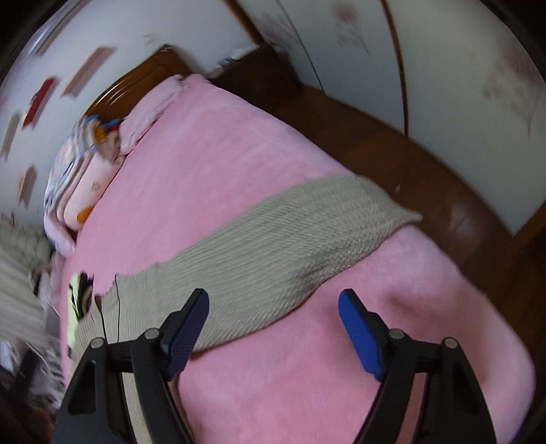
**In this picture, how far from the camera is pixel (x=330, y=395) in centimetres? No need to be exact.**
The distance between the lens and pixel (x=330, y=395) is 14 cm.

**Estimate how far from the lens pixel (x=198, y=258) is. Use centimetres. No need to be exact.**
From the look of it, pixel (x=198, y=258) is 27 cm from the camera.

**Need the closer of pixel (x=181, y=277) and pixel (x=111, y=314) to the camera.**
Of pixel (x=111, y=314) and pixel (x=181, y=277), the one nearer the lens is pixel (x=181, y=277).

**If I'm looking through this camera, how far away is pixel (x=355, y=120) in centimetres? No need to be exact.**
The distance from the camera to pixel (x=355, y=120) is 97 cm.

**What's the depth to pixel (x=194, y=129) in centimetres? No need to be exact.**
The scene depth at pixel (x=194, y=129) is 55 cm.

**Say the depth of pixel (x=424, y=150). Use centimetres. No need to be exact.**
The distance between the lens and pixel (x=424, y=150) is 71 cm.

